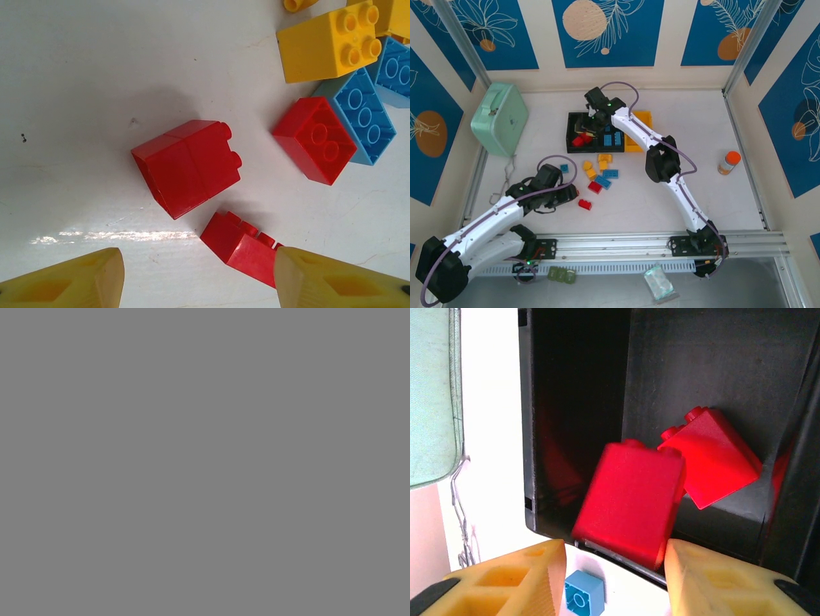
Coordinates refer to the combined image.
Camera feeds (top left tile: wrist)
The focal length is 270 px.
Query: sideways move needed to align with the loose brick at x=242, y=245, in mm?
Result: 23 right
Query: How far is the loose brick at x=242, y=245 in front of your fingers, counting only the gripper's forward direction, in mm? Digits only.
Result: 36
